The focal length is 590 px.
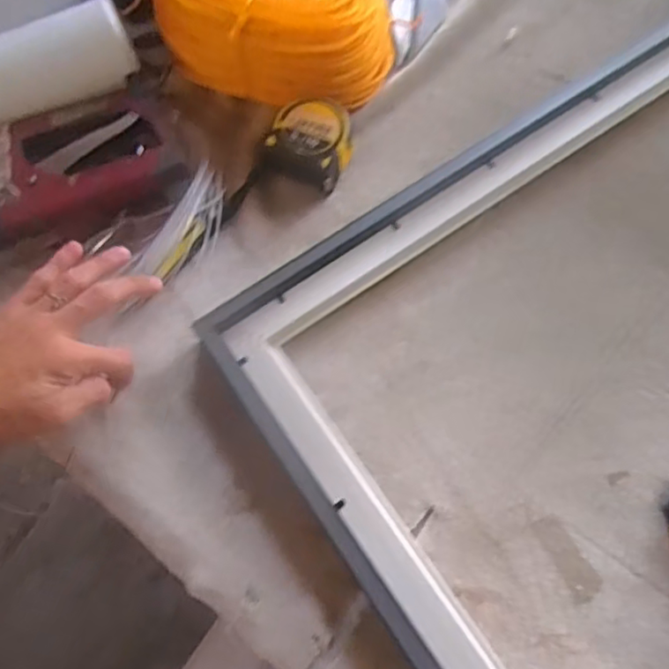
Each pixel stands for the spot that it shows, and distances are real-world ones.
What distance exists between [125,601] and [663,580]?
979mm

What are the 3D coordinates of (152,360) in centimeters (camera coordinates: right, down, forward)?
(-13.6, 1.9, 44.3)

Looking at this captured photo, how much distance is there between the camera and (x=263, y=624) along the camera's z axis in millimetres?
372

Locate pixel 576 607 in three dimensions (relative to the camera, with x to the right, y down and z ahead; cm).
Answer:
(15.2, 17.1, 36.8)

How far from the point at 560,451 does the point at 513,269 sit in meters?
0.143

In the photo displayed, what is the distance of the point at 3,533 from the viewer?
114.0 centimetres

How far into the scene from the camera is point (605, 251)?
1.506 ft

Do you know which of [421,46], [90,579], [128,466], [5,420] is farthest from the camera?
[90,579]

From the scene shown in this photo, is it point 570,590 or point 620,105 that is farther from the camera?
point 620,105

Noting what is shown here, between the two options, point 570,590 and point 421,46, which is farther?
point 421,46

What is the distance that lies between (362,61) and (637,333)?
30.6cm

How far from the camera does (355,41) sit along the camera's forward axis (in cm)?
47.2

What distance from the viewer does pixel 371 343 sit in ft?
1.459

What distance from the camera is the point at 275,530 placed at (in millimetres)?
391

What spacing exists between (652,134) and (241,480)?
0.435 m

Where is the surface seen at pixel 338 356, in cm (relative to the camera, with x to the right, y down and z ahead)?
(0.3, 1.6, 43.8)

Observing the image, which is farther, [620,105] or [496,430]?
[620,105]

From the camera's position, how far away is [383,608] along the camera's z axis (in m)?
0.361

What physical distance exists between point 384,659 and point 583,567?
0.458ft

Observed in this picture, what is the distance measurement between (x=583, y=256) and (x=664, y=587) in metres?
0.239

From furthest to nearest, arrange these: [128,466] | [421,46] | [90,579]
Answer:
[90,579], [421,46], [128,466]

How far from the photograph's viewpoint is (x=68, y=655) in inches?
40.69

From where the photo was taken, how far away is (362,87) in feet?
1.657
